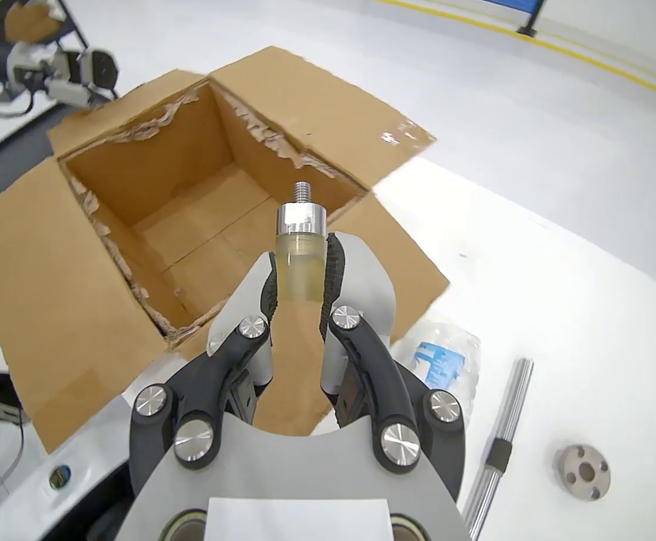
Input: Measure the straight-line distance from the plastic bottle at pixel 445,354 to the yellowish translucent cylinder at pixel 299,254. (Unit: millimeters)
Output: ~266 mm
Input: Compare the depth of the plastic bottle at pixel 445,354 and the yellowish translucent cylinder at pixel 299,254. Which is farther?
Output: the plastic bottle
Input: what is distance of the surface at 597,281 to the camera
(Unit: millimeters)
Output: ~422 mm
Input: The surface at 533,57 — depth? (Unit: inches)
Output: ~72.4 in
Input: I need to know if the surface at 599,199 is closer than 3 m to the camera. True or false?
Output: true
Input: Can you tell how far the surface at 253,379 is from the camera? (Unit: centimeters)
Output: ~8.6 cm
